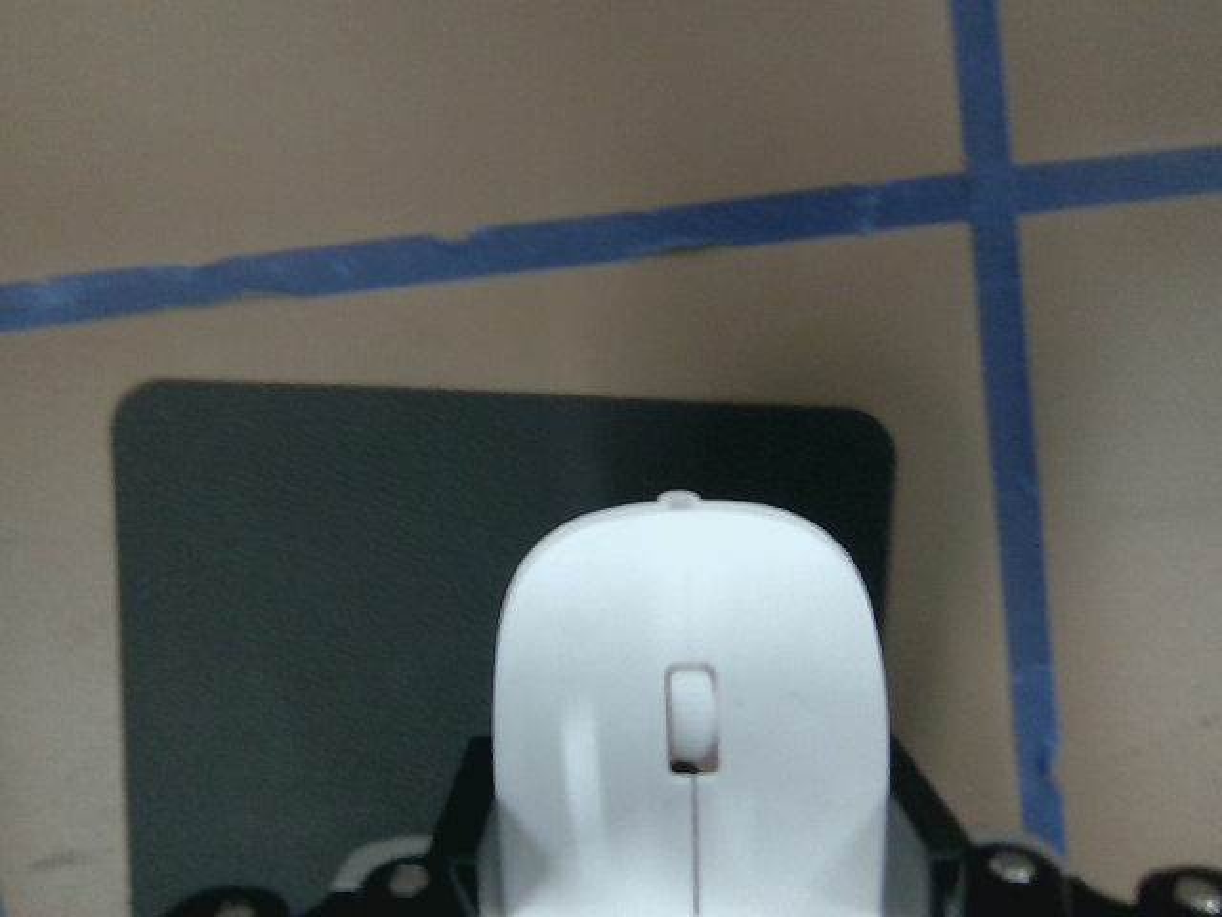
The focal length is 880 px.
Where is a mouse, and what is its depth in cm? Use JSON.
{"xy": [690, 692], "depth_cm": 13.7}
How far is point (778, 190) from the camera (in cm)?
18.2
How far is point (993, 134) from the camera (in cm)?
18.3
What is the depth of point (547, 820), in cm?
13.5
